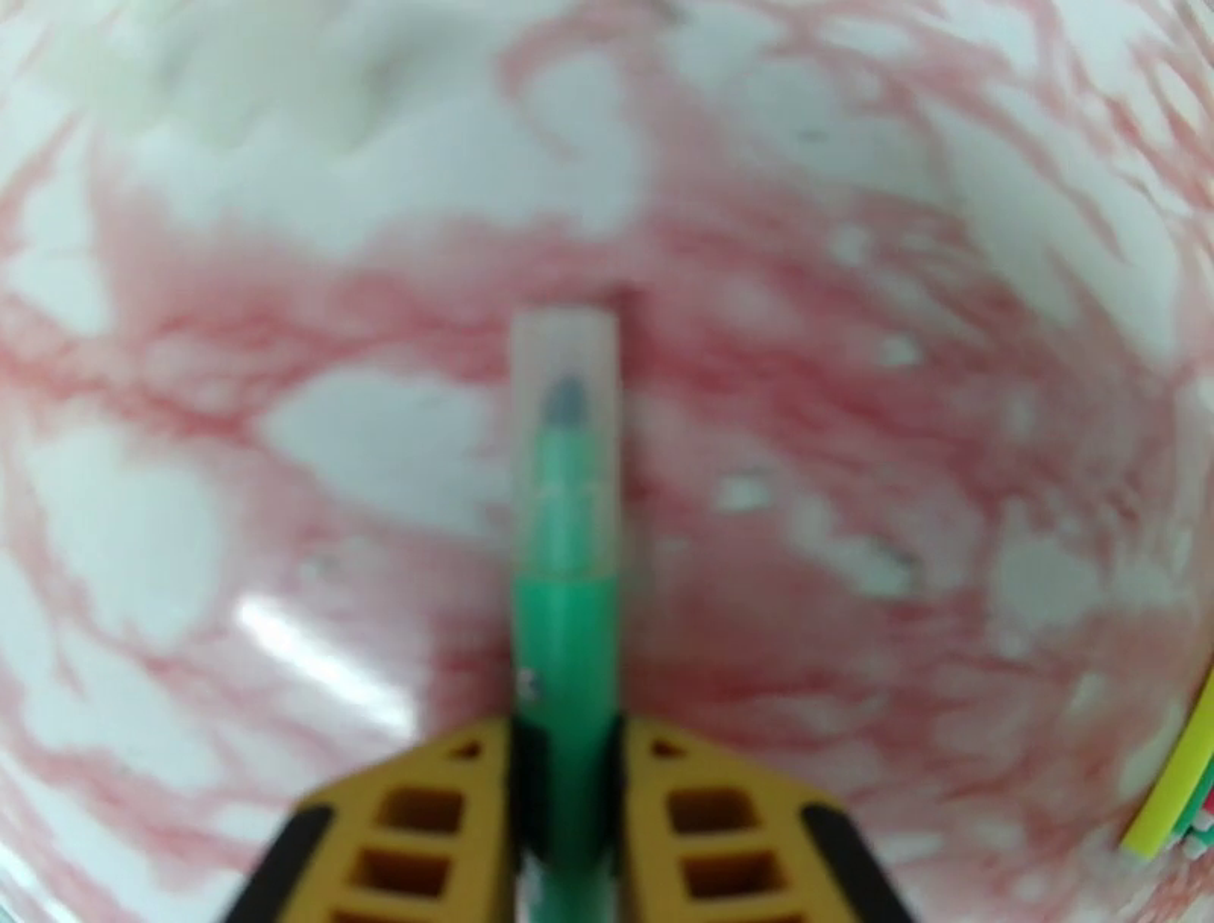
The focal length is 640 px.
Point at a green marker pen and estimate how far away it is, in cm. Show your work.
Position in the image: (566, 348)
Endpoints: (513, 615), (618, 614)
Apparent size = sqrt((618 - 513)**2 + (615 - 614)**2) = 105 px
Actual size ~ 1.4 cm
Depth = focal length * actual size / apparent size = 640 * 1.4 / 105 = 8.5 cm
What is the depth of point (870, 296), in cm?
9.5
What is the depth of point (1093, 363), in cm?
9.3
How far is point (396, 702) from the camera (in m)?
0.095
